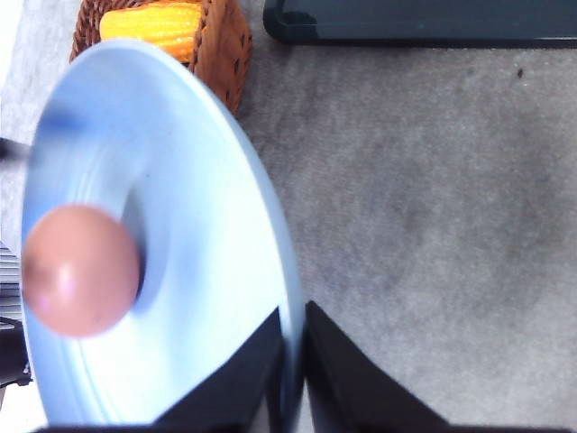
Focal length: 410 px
### What's the distance from my viewpoint to pixel (x=389, y=202)?
9.0 inches

### Depth to pixel (x=180, y=87), please.
5.5 inches

### What is the true 3D distance from pixel (x=485, y=336) to pixel (x=421, y=148)?
3.9 inches

### How much deeper does pixel (x=303, y=86) sit in the image than pixel (x=421, y=148)?
2.2 inches

